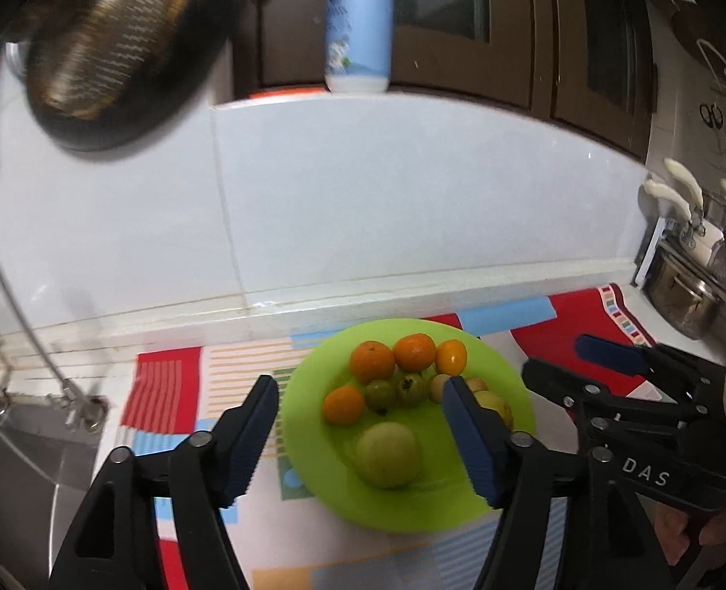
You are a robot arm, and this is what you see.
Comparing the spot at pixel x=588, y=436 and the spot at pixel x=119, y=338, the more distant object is the spot at pixel x=119, y=338.
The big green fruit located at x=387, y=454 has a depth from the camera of 17.7 cm.
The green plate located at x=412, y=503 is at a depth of 17.4 cm.
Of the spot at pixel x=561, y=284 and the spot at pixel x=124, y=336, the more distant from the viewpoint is the spot at pixel x=561, y=284.
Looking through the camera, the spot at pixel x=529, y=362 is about 14.2 cm away.
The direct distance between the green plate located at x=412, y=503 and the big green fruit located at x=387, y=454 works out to 4.8 cm.
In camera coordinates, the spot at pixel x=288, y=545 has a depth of 15.2 cm.
